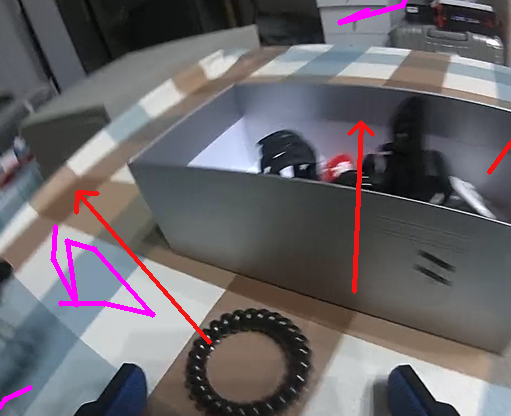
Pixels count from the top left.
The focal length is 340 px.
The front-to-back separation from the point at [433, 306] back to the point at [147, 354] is 3.6 centimetres.
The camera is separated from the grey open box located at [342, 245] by 11.6 centimetres.
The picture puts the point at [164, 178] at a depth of 14.8 centimetres.
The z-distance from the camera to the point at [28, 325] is 18.0 centimetres.
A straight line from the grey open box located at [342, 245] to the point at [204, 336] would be 7.1 centimetres long.
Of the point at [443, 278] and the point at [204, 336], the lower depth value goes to the point at [443, 278].
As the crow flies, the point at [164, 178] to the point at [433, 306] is 12.3 centimetres.
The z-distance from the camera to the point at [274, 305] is 15.0 centimetres.
